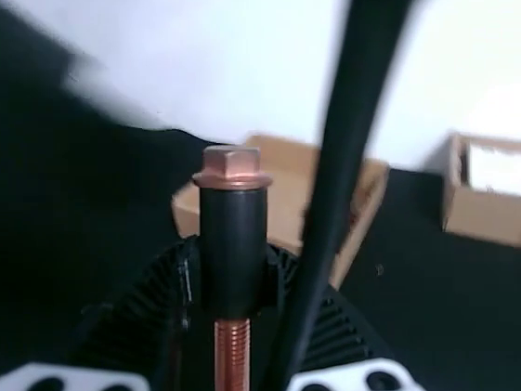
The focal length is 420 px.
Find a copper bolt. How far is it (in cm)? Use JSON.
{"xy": [232, 333], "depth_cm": 12.1}
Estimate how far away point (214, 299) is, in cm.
12.0
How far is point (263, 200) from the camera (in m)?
0.119
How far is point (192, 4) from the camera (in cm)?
47.8
